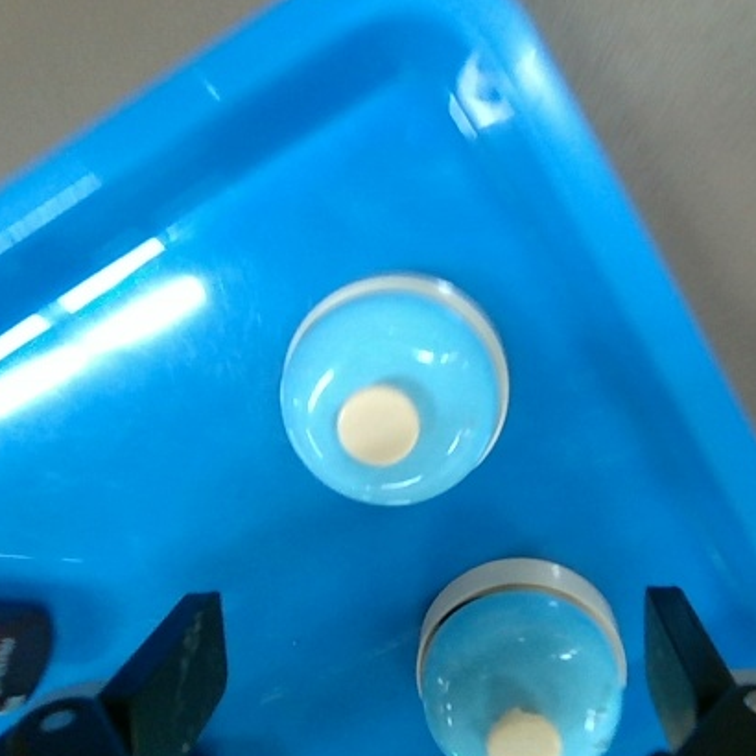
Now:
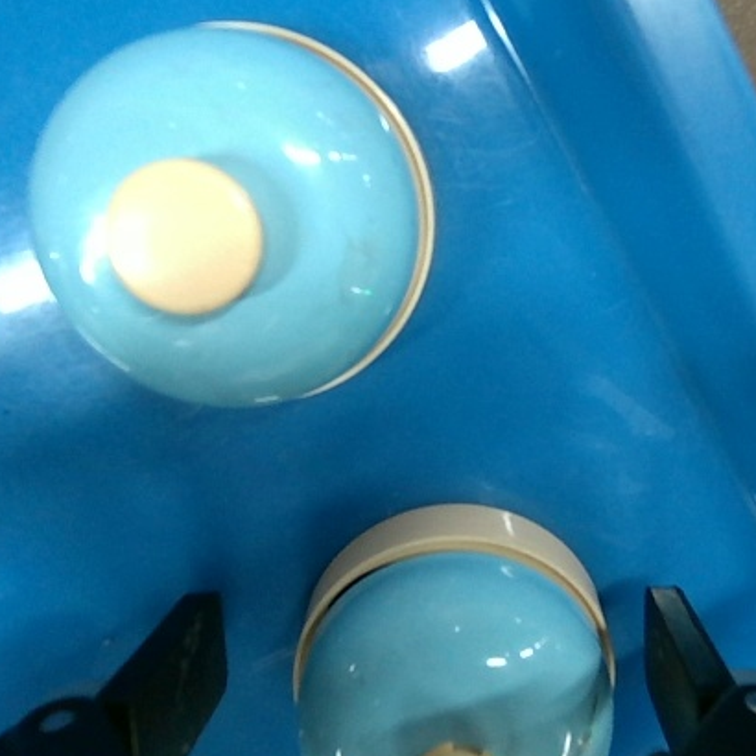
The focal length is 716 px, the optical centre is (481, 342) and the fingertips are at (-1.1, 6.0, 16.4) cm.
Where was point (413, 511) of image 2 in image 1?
[495, 562]
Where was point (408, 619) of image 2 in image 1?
[492, 632]
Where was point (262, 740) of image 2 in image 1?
[391, 712]
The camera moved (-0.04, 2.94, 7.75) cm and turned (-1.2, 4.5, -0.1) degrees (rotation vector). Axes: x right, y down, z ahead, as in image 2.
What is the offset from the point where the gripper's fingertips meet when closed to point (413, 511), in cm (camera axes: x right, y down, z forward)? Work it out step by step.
Same point in image 1: (495, 562)
Lens distortion: small
Corrected for the turn = (495, 562) rotated by (1.2, -4.5, 0.1) degrees = (438, 546)
Shift in y = 546 - 511 = 35 px
Pixels from centre = 546 - 342 = 204 px
Depth = (focal length * move down - pixels from centre * move ahead) / shift = (716 * 2.94 - 204 * 7.75) / 35 = (2105.04 - 1581) / 35 = 524.04 / 35 = 15.0 cm
Right of the camera = (x - centre x) * depth / focal length = (413 - 481) * 15.0 / 716 = -1.4 cm
Down from the camera = (y - centre y) * depth / focal length = (511 - 342) * 15.0 / 716 = 3.5 cm
From the fingertips = (right, down, depth) - fingertips = (-1.4, 3.5, 15.0) - (-1.1, 6.0, 16.4) = (-0.3, -2.5, -1.4) cm
Is that point where the fingertips would close? no
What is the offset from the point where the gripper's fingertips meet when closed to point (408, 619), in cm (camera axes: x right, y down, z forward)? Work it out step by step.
Same point in image 1: (492, 632)
Lens distortion: small
Corrected for the turn = (492, 632) rotated by (1.2, -4.5, 0.1) degrees = (435, 615)
Shift in x = 435 - 408 = 27 px
Pixels from centre = 435 - 481 = -46 px
Depth = (focal length * move right - pixels from centre * move ahead) / shift = (716 * (-0.04) - (-46) * 7.75) / 27 = (-28.64 - (-356.5)) / 27 = 327.86 / 27 = 12.1 cm
Right of the camera = (x - centre x) * depth / focal length = (408 - 481) * 12.1 / 716 = -1.2 cm
Down from the camera = (y - centre y) * depth / focal length = (619 - 342) * 12.1 / 716 = 4.7 cm
From the fingertips = (right, down, depth) - fingertips = (-1.2, 4.7, 12.1) - (-1.1, 6.0, 16.4) = (-0.1, -1.3, -4.3) cm
Is that point where the fingertips would close? maybe
